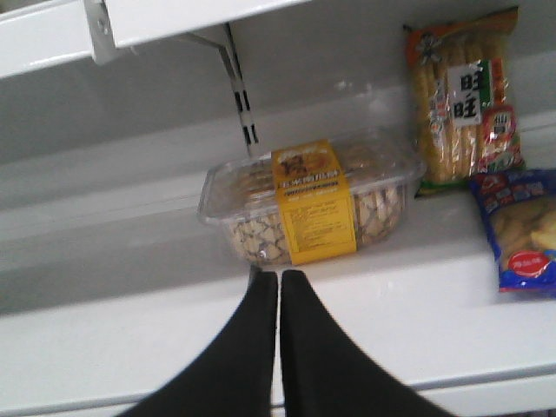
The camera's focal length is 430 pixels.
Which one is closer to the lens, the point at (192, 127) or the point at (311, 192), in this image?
The point at (311, 192)
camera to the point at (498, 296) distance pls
37.7 cm
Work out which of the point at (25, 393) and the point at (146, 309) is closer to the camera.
The point at (25, 393)
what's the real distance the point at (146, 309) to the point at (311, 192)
22.9 cm
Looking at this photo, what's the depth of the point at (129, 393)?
38.3 cm
